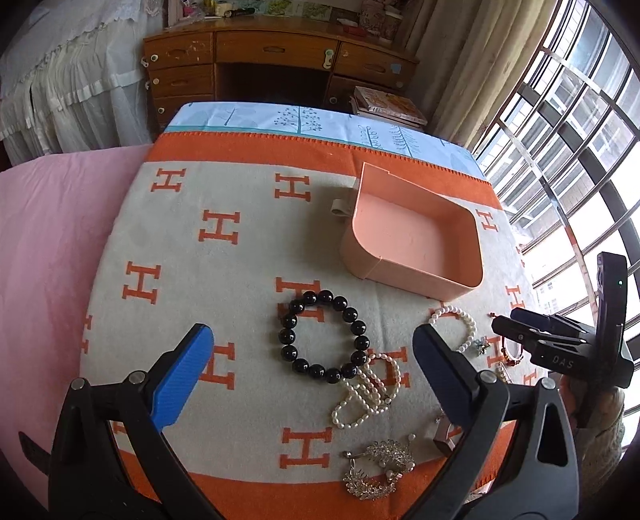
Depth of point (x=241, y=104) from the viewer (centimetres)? It's about 40.0 centimetres away.
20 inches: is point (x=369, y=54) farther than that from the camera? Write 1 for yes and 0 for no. 1
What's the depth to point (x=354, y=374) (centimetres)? I'd estimate 20.3 centimetres.
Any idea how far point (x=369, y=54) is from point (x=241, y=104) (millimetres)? Looks like 698 millimetres.
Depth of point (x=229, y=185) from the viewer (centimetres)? I'd say 29.5 centimetres.
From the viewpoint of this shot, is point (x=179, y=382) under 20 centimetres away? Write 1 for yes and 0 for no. 1
